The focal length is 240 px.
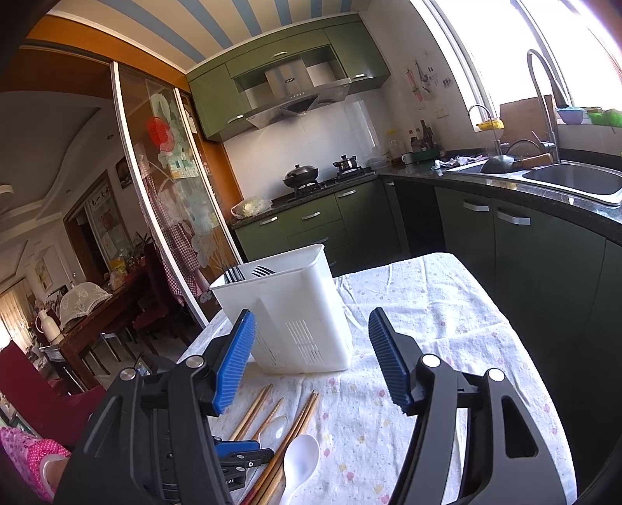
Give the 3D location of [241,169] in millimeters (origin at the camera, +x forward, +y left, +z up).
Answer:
(2286, 691, 893)

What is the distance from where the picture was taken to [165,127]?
1.273 meters

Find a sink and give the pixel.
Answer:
[572, 179]

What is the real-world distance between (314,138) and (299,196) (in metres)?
0.713

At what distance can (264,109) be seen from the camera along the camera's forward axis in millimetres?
1670

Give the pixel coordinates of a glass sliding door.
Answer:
(171, 194)

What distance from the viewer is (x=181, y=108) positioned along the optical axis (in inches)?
59.50

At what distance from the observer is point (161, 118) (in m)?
1.227

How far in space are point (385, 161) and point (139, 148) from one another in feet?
6.778

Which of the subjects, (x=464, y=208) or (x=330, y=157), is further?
(x=330, y=157)

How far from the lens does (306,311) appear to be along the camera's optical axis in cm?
25.2

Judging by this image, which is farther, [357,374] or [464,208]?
[464,208]

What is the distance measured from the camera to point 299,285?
23.9 cm

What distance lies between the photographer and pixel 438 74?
3.528ft

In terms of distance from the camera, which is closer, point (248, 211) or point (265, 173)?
point (248, 211)

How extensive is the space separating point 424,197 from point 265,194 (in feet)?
5.508

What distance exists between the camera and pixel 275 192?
7.689ft

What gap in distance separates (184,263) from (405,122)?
2.135 meters

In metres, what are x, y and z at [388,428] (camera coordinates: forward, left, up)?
(0.184, -0.079, -0.171)
